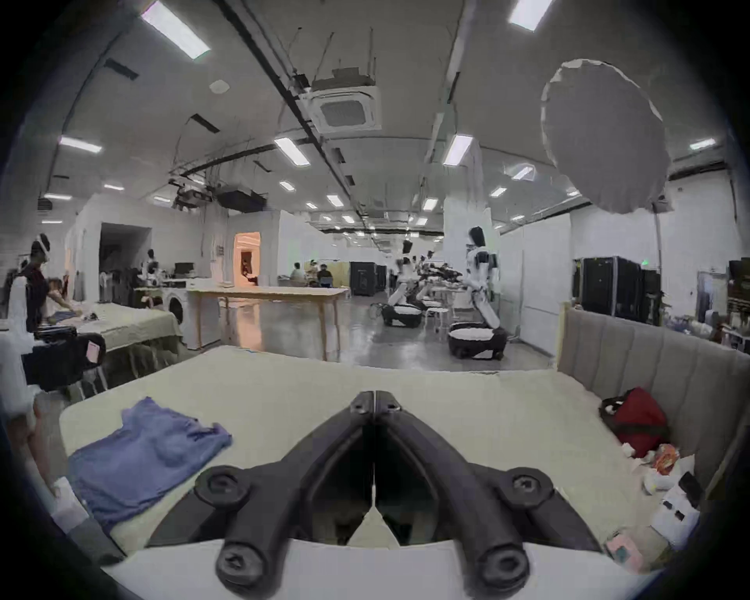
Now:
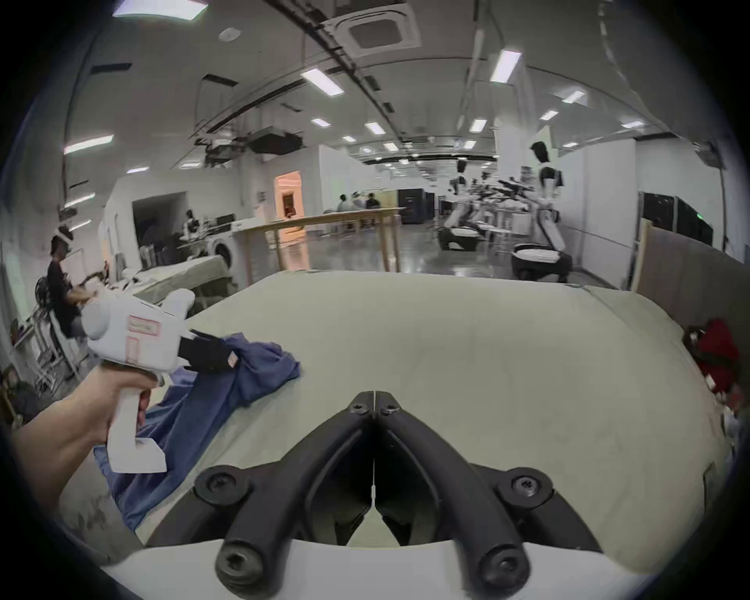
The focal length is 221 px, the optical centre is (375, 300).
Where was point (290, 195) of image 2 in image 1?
[248, 252]
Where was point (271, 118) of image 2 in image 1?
[241, 176]
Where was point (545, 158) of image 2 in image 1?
[481, 242]
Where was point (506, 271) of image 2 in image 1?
[443, 348]
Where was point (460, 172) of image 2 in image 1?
[405, 252]
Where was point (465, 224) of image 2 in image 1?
[410, 300]
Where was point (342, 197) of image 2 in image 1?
[296, 265]
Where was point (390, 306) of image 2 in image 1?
[306, 397]
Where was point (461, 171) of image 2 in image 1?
[406, 252]
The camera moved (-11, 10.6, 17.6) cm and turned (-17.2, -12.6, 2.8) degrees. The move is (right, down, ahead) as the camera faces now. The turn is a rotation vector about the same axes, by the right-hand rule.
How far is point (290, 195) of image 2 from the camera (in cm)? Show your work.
Match in image 1: (248, 252)
Lens distortion: too large to triangulate
Depth ≈ 687.5 cm
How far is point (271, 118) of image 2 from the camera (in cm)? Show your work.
Match in image 1: (241, 176)
Lens distortion: too large to triangulate
Depth ≈ 553.7 cm
